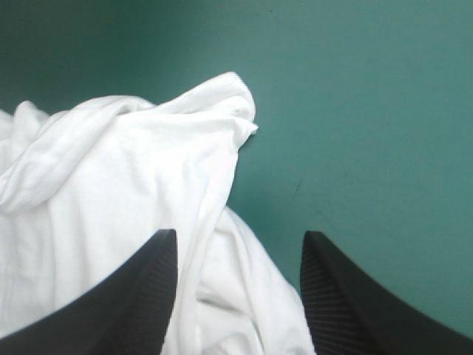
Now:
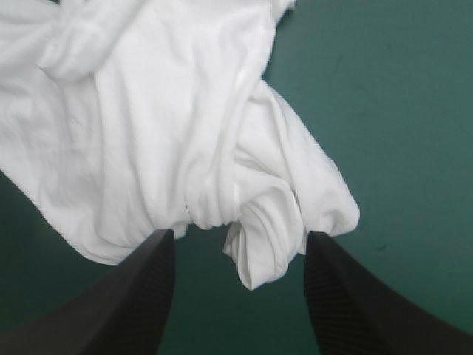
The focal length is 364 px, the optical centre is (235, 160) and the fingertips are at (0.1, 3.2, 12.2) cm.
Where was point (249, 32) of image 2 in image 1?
[212, 159]
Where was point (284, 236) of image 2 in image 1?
out of view
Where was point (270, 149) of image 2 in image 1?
[232, 284]
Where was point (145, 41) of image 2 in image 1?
[104, 170]
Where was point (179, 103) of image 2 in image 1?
[140, 236]
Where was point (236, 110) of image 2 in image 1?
[199, 245]
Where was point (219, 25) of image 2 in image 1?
[183, 154]
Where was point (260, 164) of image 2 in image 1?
[223, 301]
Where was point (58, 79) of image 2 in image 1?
[7, 213]
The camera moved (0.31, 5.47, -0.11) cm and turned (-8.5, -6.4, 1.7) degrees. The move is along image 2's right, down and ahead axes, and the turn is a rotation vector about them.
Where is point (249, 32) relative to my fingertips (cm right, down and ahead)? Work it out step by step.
In image 1: (212, 159)
Lens distortion: small
Corrected for the turn = (212, 159) rotated by (8.5, 6.4, -1.7) degrees = (252, 105)
Shift in y = 105 - 32 = 73 px
Pixels from centre = 105 - 160 = -55 px
Depth = (focal length * move down - pixels from centre * move ahead) / shift = (364 * 5.47 - (-55) * (-0.11)) / 73 = (1991.08 - 6.05) / 73 = 1985.03 / 73 = 27.2 cm
Right of the camera = (x - centre x) * depth / focal length = (249 - 235) * 27.2 / 364 = 1.0 cm
Down from the camera = (y - centre y) * depth / focal length = (32 - 160) * 27.2 / 364 = -9.6 cm
From the fingertips = (right, down, depth) - fingertips = (1.0, -9.6, 27.2) - (0.1, 3.2, 12.2) = (0.9, -12.8, 15.0) cm
Between the fingers? no
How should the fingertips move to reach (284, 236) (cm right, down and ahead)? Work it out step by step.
In image 1: out of view, so can't triangulate
Estimated depth ~ 26.0 cm
Right of the camera = (x - centre x) * depth / focal length = (284 - 235) * 26.0 / 364 = 3.5 cm
Down from the camera = (y - centre y) * depth / focal length = (236 - 160) * 26.0 / 364 = 5.4 cm
From the fingertips = (right, down, depth) - fingertips = (3.5, 5.4, 26.0) - (0.1, 3.2, 12.2) = (3.4, 2.2, 13.8) cm
Between the fingers? no
